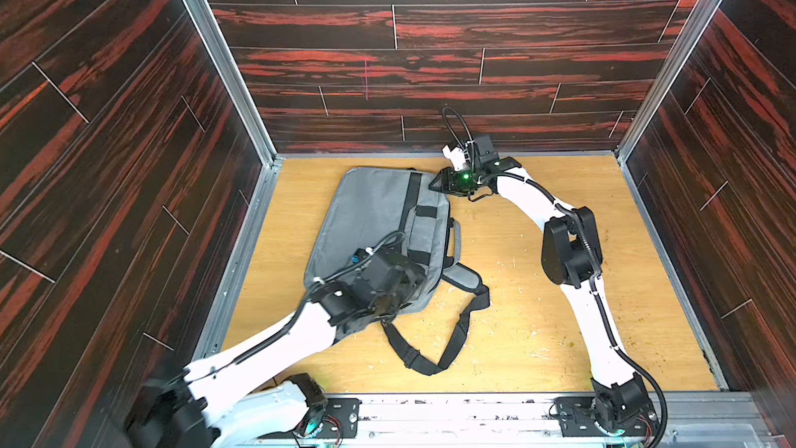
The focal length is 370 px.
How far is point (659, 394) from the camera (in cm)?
68.4
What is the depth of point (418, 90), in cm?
104.5
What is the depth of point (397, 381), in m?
0.807
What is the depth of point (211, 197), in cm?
94.0
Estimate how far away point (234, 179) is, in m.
1.047
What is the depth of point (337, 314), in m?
0.547
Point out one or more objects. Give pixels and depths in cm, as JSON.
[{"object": "grey zippered laptop bag", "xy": [351, 206], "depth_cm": 103.2}, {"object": "aluminium front rail", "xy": [411, 426], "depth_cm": 75.1}]
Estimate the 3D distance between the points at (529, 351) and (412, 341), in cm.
26.6
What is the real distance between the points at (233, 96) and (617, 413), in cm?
117.0
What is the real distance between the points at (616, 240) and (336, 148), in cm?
89.9
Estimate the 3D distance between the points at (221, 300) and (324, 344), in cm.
58.4
